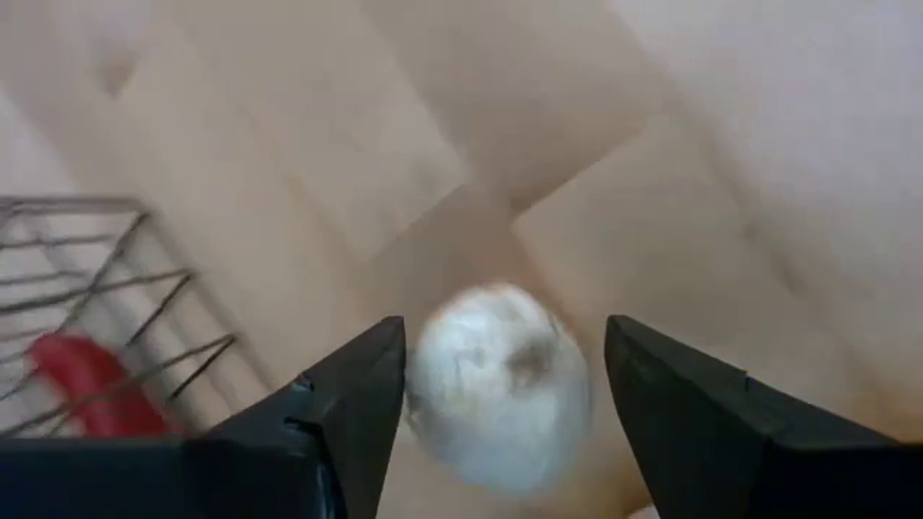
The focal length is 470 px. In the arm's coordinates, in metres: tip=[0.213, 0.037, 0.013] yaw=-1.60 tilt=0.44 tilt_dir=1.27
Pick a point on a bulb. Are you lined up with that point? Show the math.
Bulb: pixel (498, 388)
Going straight down, the gripper lands at: (506, 338)
Gap right in the picture ~ 0.005 m
Gap up in the picture ~ -0.002 m
Picture right, in the arm's axes = (cos(yaw), sin(yaw)) = (cos(-1.60), sin(-1.60)) = (-0.029, -1.000)
Picture up, in the arm's axes = (-sin(yaw), cos(yaw)) = (1.000, -0.029)
Move = gap right * picture right + gap up * picture up = 0.005 * (-0.029, -1.000) + (-0.002) * (1.000, -0.029) = (-0.002, -0.005) m
New position = tip + move = (0.213, 0.037) + (-0.002, -0.005) = (0.211, 0.032) m
Distance to move = sqrt((-0.002)**2 + (-0.005)**2) = 0.005 m
Lined up (within 0.02 m)? 0.005 < 0.02, so yes
